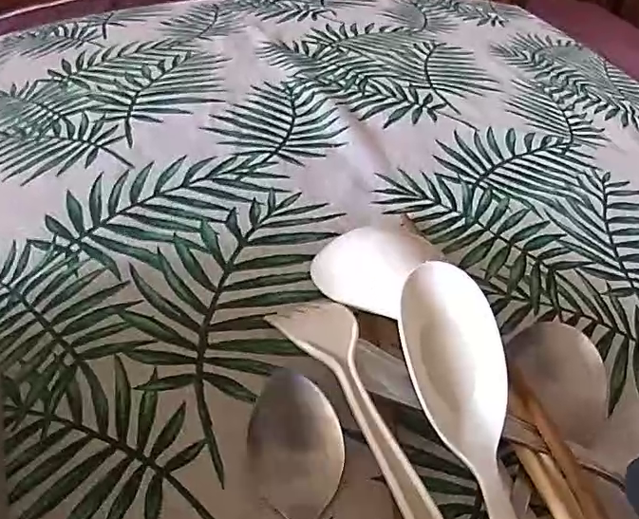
In this image, the depth of point (296, 417) is roughly 18.1cm.
A string stretched from point (167, 283) to point (498, 63) would measure 36.9cm.
Depth-wise, of point (498, 63) and point (141, 80), the nearer is point (141, 80).
Comparing point (200, 64) with point (627, 268), the nearer to the camera is point (627, 268).
The range from the camera to point (154, 243) is 24.5cm.
